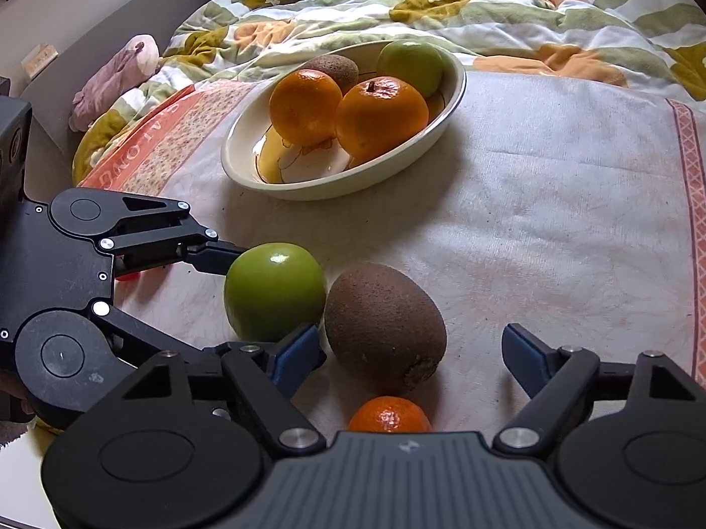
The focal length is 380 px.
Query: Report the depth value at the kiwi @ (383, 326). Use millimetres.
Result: approx. 138 mm
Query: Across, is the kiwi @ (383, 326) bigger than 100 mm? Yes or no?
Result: no
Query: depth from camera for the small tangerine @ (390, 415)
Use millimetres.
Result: approx. 133 mm
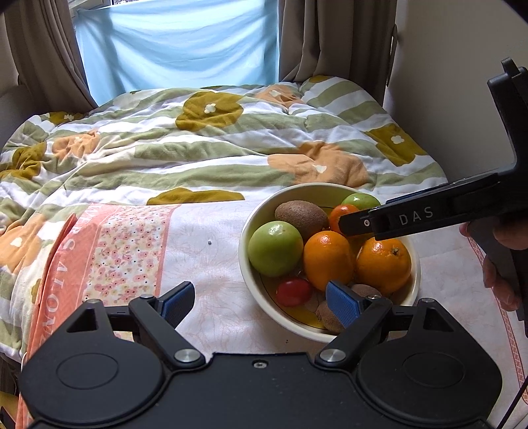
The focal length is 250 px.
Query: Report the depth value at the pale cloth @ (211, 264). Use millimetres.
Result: approx. 277 mm
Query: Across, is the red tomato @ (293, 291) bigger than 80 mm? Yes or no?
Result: no
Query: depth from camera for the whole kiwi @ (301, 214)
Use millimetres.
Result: approx. 259 mm
